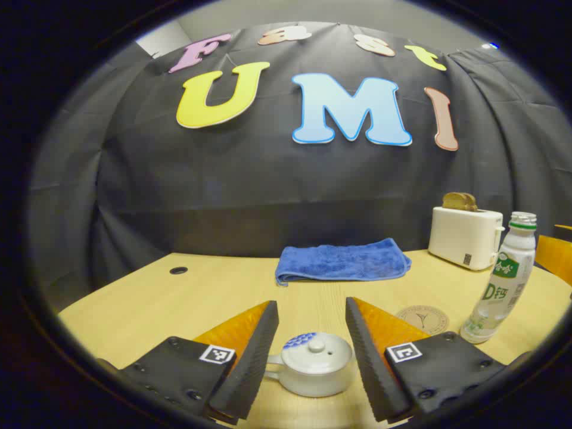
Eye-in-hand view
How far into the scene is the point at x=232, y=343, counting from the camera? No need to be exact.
0.07 meters
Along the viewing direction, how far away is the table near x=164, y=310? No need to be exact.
0.28 meters
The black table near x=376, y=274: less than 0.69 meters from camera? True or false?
I can't spot any black table.
